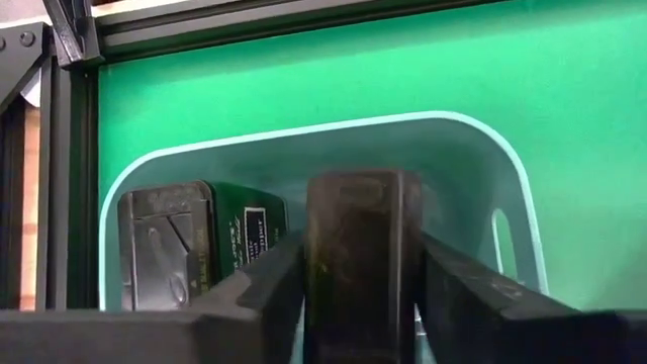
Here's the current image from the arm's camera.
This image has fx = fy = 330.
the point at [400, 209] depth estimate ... 8cm
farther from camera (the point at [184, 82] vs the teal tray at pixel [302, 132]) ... the point at [184, 82]
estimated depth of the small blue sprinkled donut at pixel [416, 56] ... small blue sprinkled donut not visible
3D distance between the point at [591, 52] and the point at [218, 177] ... 19cm
